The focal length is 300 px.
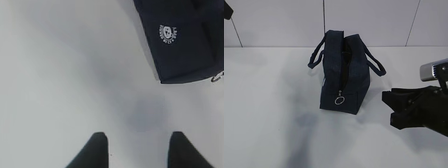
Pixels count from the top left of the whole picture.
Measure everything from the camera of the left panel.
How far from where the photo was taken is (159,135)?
457mm

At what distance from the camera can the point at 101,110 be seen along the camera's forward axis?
0.444 meters

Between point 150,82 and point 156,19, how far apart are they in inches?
4.02

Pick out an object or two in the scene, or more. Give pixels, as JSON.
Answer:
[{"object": "lunch bag", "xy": [212, 7]}]

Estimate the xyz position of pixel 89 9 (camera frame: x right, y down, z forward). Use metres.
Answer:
(-0.036, -0.116, 0.463)

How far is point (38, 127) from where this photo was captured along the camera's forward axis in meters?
0.422

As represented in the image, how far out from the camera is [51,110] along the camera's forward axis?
1.408 ft

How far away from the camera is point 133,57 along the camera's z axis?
467 mm

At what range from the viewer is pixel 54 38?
0.445m

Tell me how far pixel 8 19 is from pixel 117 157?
0.252 metres

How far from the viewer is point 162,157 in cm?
45.3

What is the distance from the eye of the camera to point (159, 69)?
45.6 cm

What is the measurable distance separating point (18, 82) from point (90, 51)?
0.364 ft

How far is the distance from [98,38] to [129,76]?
76 millimetres

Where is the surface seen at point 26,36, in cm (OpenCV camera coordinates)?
(-12.1, -6.9, 43.7)
